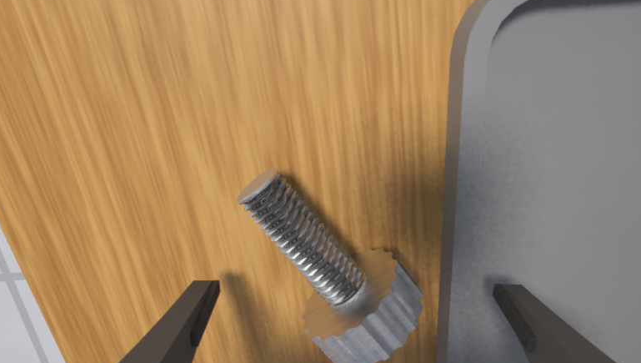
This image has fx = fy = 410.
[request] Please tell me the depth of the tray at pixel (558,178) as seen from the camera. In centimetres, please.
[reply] The depth is 13.9 centimetres.
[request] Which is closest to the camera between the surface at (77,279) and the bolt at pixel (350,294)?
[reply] The bolt at pixel (350,294), I think.
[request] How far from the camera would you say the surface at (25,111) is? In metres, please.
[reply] It's about 0.134 metres away.
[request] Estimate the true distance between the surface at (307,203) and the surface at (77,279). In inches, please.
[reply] Straight line: 3.7 inches.
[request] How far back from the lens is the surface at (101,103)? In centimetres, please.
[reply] Roughly 13.3 centimetres.
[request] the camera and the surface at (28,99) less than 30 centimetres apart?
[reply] Yes.
